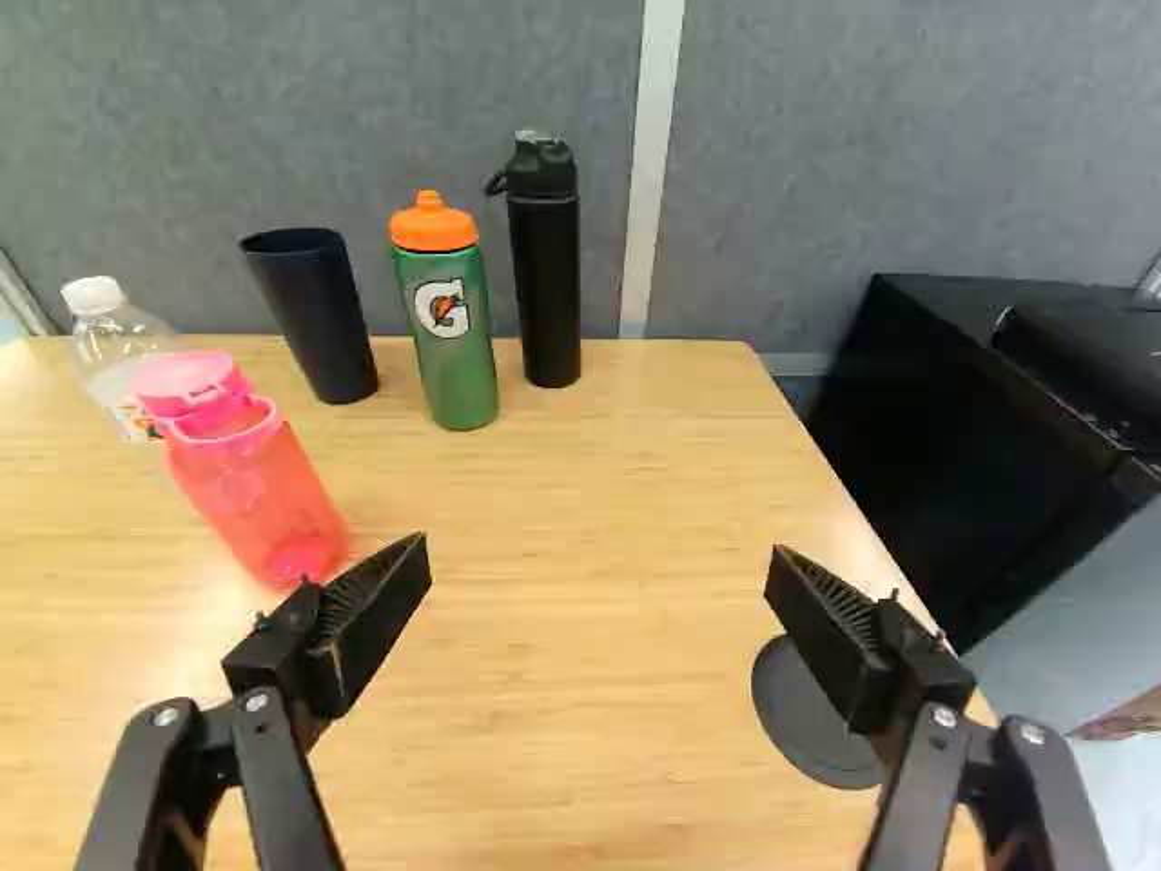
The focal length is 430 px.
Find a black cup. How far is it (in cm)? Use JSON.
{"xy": [312, 309], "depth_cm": 42.2}
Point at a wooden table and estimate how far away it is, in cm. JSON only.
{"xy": [581, 726], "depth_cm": 26.1}
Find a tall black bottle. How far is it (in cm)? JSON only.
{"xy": [545, 271], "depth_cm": 44.9}
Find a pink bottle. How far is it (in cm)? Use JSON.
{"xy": [271, 499], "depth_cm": 26.2}
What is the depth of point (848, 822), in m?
0.23
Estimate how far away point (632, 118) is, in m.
0.50
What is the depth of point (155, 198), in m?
0.52
